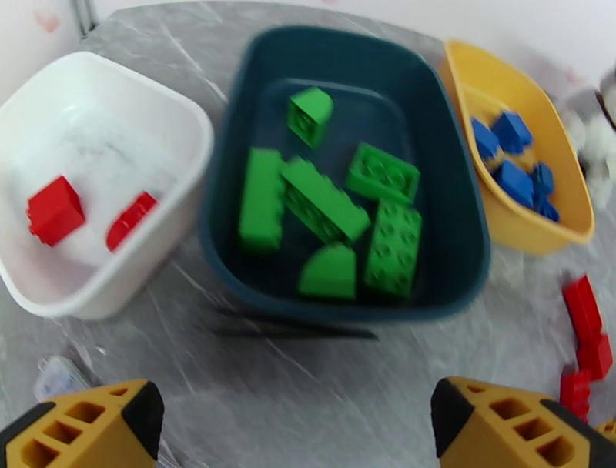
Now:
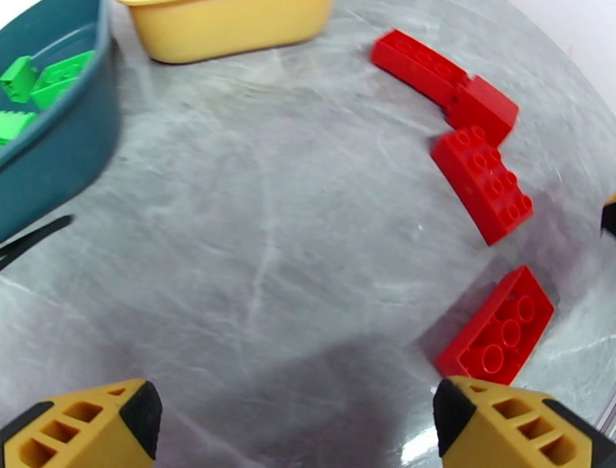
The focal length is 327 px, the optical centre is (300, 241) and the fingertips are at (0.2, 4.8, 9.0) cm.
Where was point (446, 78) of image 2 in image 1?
[591, 325]
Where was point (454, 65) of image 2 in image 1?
[599, 318]
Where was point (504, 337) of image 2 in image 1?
out of view
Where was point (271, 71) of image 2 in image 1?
[517, 275]
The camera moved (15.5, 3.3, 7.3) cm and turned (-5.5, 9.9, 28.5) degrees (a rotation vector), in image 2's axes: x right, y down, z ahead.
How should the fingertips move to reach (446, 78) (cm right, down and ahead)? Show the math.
Same point in image 1: (591, 325)
Lens distortion: small
With the camera's turn undone = (591, 325) rotated by (5.5, -9.9, -28.5) degrees = (501, 168)
Shift in y = 168 - 78 = 90 px
Pixels from centre = 168 - 241 = -73 px
Depth = (focal length * move down - pixels from centre * move ahead) / shift = (327 * 3.3 - (-73) * 7.3) / 90 = (1079.1 - (-532.9)) / 90 = 1612 / 90 = 17.9 cm
Right of the camera ~ 9.8 cm
Down from the camera ~ -10.9 cm
From the fingertips = (right, down, depth) - fingertips = (9.8, -10.9, 17.9) - (0.2, 4.8, 9.0) = (9.6, -15.7, 8.9) cm
Between the fingers? no
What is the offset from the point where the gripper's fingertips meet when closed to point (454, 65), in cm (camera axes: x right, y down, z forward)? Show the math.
Same point in image 1: (599, 318)
Lens distortion: small
With the camera's turn undone = (599, 318) rotated by (5.5, -9.9, -28.5) degrees = (504, 160)
Shift in y = 160 - 65 = 95 px
Pixels from centre = 160 - 241 = -81 px
Depth = (focal length * move down - pixels from centre * move ahead) / shift = (327 * 3.3 - (-81) * 7.3) / 95 = (1079.1 - (-591.3)) / 95 = 1670.4 / 95 = 17.6 cm
Right of the camera ~ 10.6 cm
Down from the camera ~ -12.0 cm
From the fingertips = (right, down, depth) - fingertips = (10.6, -12.0, 17.6) - (0.2, 4.8, 9.0) = (10.4, -16.8, 8.6) cm
Between the fingers? no
